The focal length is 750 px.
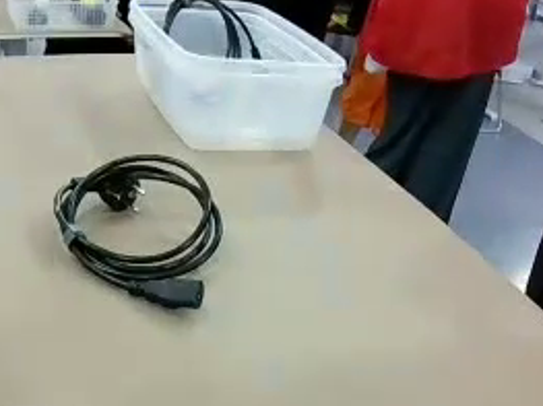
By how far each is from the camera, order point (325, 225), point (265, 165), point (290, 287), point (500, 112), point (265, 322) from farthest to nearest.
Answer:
point (500, 112)
point (265, 165)
point (325, 225)
point (290, 287)
point (265, 322)

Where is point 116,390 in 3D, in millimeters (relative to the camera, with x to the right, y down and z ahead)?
(-104, 126, 487)

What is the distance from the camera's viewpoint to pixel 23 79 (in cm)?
104.5

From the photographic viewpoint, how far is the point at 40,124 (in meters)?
0.894

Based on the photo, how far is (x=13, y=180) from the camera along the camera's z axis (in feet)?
2.446

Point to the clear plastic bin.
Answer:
(240, 93)

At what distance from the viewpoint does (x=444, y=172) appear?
6.896ft

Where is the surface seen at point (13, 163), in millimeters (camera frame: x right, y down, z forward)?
(-279, -48, 784)

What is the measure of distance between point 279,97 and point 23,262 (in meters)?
0.378

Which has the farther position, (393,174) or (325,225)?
(393,174)

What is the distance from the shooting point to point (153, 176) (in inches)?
27.99

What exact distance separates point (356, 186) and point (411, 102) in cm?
124.3

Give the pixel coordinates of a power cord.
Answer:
(139,223)

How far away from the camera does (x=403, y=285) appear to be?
2.210ft

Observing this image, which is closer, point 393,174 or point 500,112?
point 393,174

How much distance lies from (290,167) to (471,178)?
2.666m

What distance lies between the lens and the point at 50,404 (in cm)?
46.3

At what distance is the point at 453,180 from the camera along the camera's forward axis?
2129mm

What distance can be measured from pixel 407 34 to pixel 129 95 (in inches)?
38.98
